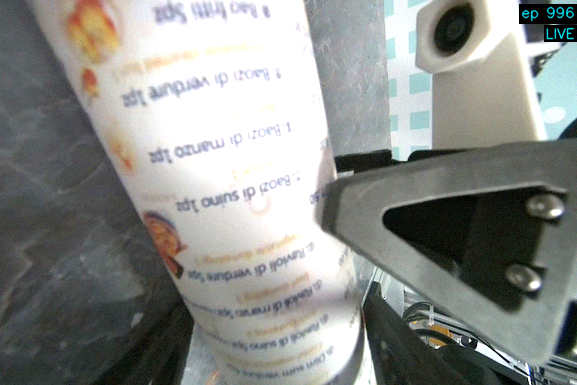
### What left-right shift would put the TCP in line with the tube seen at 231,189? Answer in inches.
left 0.4

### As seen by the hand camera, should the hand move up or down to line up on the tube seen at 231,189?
up

